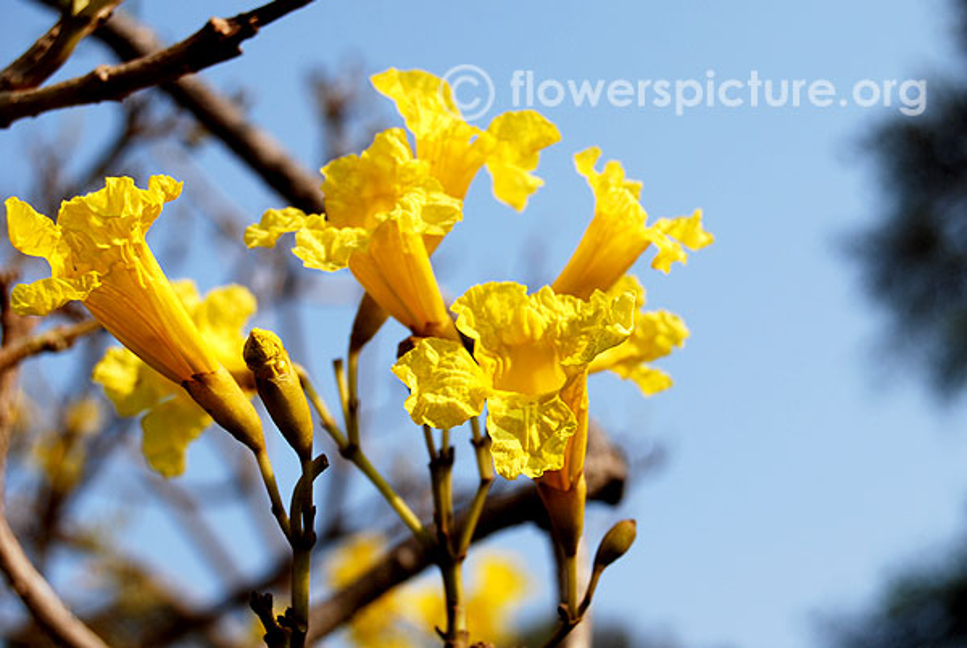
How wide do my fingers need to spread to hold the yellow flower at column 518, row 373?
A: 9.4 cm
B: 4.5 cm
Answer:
B
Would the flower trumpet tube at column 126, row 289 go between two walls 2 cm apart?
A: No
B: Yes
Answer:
A
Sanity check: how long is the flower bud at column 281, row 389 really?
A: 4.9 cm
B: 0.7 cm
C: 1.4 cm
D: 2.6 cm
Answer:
D
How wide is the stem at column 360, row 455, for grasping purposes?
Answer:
0.3 cm
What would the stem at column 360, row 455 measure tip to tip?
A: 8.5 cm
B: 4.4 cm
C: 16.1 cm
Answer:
B
